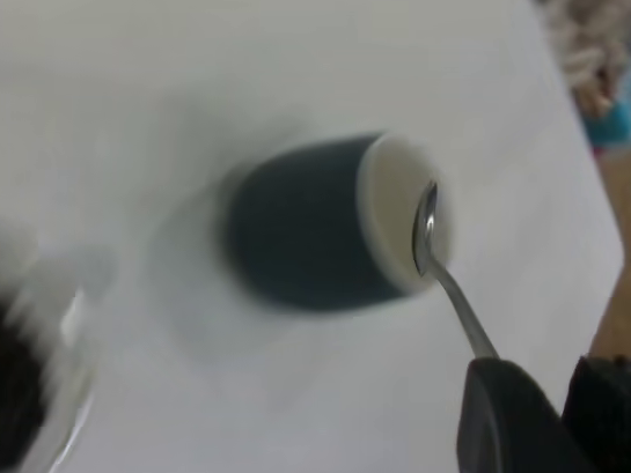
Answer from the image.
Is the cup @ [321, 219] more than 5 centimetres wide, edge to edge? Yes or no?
yes
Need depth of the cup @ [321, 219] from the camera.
32.7 centimetres
